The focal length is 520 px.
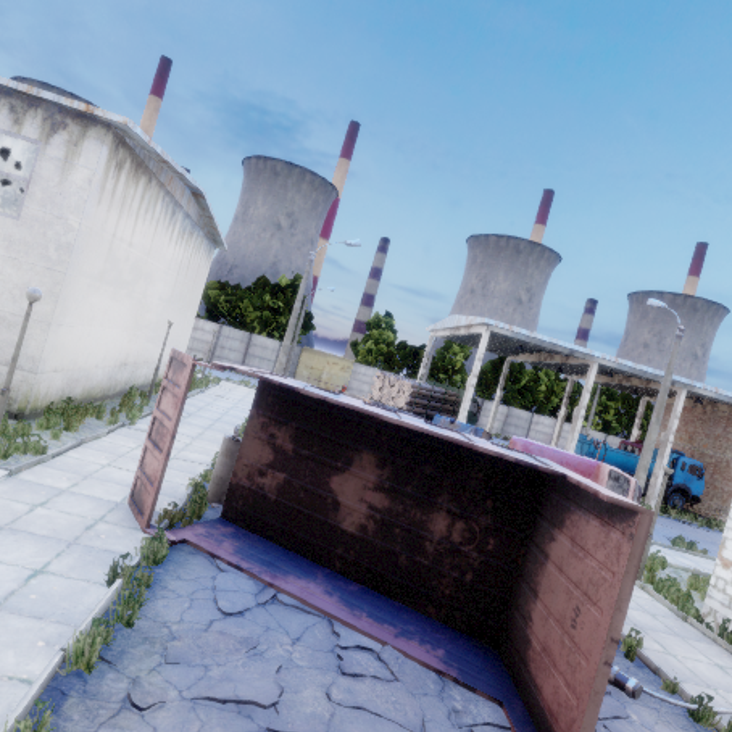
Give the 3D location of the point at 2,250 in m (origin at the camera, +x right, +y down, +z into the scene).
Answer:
(-9.19, -2.91, 12.87)

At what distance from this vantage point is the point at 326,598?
8.08 m

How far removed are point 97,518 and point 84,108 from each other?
1002 centimetres

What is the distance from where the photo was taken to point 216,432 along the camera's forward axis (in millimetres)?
18485

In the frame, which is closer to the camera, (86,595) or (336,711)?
(336,711)

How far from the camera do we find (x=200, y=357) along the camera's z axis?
1795 inches

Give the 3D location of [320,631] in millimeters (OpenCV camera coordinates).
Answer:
(-659, 3746, 7347)

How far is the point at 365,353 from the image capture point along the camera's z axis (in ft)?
209

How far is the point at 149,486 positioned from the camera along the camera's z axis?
8.89 meters

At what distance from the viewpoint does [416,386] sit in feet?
103

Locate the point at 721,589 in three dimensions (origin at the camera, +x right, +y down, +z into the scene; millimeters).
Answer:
(8377, 5266, 12355)

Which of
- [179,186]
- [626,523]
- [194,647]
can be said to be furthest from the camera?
[179,186]

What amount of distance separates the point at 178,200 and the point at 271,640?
1804 cm

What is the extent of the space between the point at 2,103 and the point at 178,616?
13333mm

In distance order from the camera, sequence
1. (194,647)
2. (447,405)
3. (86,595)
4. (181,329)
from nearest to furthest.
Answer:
1. (194,647)
2. (86,595)
3. (181,329)
4. (447,405)

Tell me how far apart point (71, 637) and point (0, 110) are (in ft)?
43.4

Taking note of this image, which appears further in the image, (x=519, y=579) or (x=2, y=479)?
(x=2, y=479)

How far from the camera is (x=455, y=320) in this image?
117 feet

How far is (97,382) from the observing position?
17416 millimetres

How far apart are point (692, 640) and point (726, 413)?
32.8 metres

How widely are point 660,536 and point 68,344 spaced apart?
982 inches

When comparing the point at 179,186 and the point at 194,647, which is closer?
the point at 194,647

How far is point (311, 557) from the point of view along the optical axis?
9.35 m
